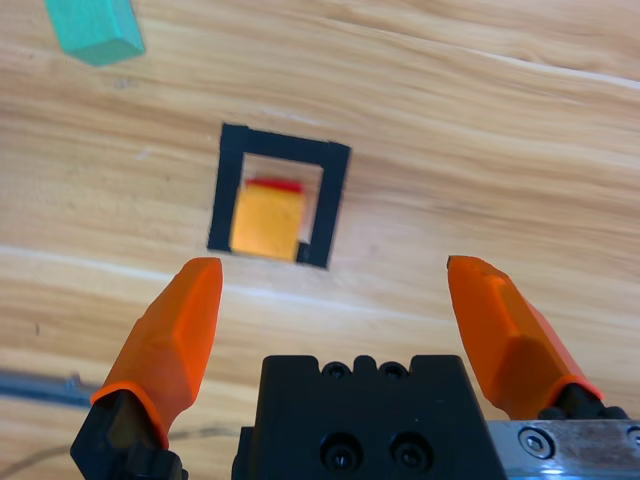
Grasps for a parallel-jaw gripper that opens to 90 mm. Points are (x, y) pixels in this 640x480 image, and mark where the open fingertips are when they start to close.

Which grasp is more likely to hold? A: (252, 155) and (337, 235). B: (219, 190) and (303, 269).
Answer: B

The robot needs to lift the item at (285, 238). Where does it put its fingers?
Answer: [[227, 211], [316, 226]]

